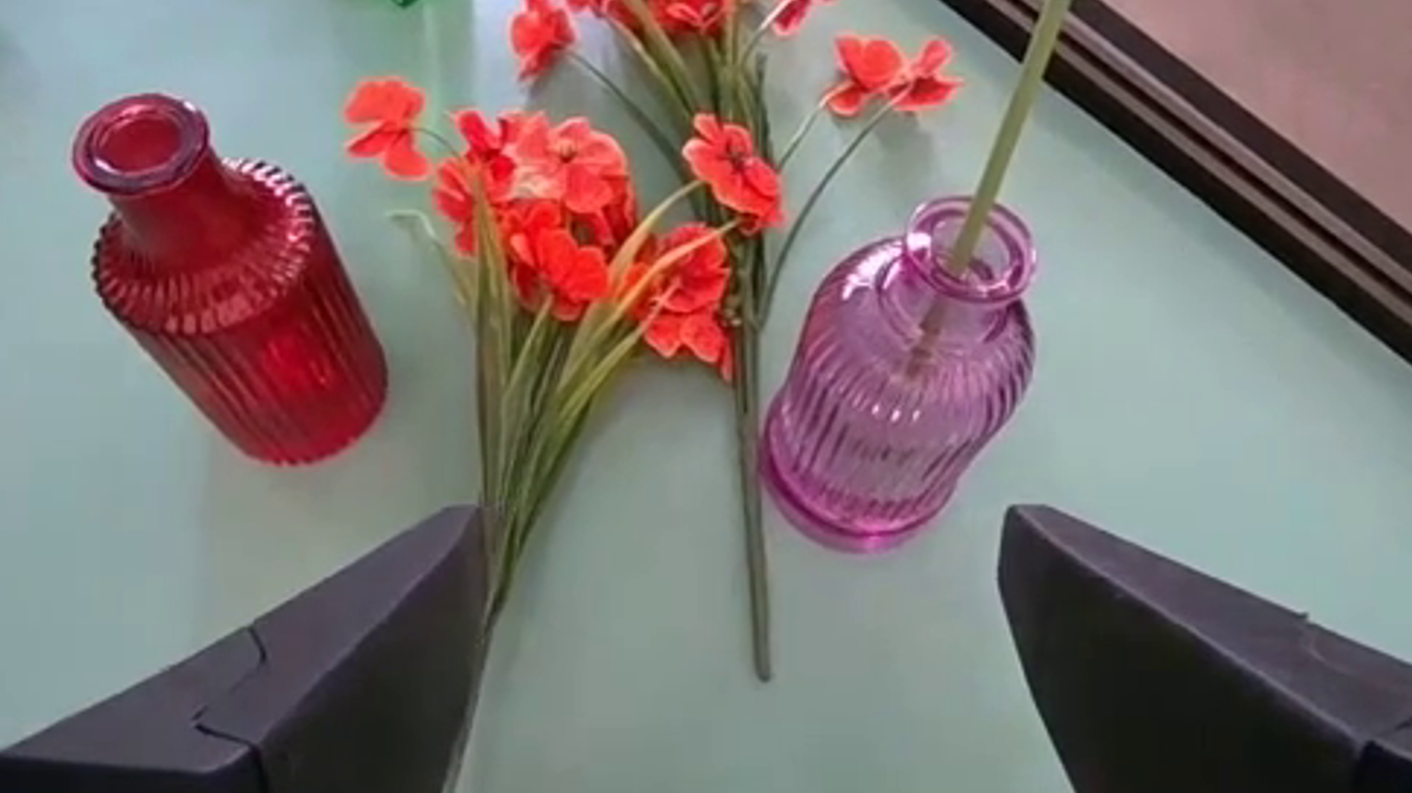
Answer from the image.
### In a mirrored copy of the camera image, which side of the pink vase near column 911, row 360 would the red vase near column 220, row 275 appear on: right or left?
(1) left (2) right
2

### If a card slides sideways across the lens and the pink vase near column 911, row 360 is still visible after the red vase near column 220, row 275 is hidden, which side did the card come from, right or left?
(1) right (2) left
2

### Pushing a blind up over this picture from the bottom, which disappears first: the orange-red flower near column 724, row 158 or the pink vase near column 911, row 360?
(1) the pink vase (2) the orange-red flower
1

